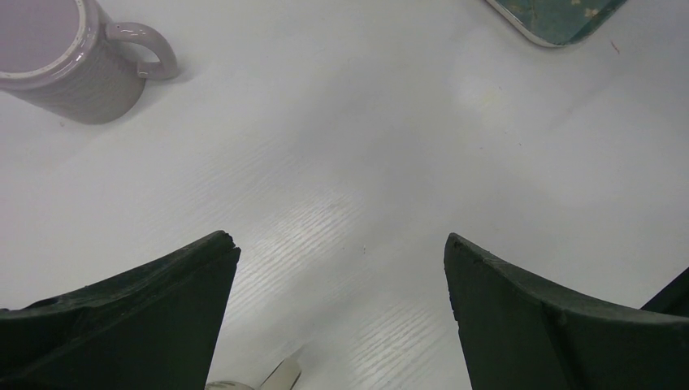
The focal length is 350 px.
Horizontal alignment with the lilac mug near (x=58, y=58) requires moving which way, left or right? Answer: left
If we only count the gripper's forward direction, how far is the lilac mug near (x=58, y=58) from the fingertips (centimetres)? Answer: 15.7
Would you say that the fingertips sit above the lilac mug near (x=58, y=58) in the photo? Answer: no
